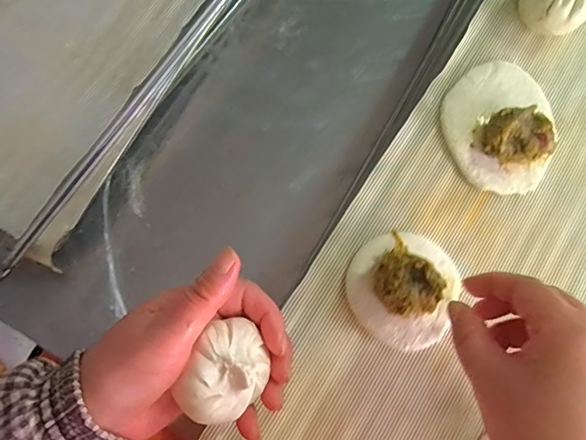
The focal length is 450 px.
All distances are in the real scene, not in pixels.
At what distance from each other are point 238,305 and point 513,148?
23.6cm

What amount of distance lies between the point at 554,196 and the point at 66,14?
0.44m

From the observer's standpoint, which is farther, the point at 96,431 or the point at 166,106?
the point at 166,106

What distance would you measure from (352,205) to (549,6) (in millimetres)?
230

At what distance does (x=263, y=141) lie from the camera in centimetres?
44.3

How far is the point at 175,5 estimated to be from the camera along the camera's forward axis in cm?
40.4

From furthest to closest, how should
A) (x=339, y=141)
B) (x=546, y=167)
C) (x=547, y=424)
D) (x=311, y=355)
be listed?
1. (x=339, y=141)
2. (x=546, y=167)
3. (x=311, y=355)
4. (x=547, y=424)

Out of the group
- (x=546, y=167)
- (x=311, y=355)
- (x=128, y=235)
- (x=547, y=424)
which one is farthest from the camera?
(x=128, y=235)

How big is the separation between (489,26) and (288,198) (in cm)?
23.1

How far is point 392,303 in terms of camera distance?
0.29 metres

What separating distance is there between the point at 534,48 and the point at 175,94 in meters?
0.34

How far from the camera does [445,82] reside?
36.3cm

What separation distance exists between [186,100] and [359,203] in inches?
9.64

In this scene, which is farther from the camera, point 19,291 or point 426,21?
point 426,21

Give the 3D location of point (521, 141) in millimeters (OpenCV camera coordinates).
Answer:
(170, -59, 333)

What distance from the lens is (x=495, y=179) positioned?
0.35 meters

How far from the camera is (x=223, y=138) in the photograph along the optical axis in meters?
0.44

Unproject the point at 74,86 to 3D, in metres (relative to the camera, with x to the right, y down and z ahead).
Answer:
(-0.184, -0.112, 0.376)

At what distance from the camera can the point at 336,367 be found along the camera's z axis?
30.4cm

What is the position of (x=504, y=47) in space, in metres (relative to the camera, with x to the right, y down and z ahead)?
(0.182, -0.148, 0.383)

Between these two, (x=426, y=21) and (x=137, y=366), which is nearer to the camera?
(x=137, y=366)

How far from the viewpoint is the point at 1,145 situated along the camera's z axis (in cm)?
35.6

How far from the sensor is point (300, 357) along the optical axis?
1.004ft
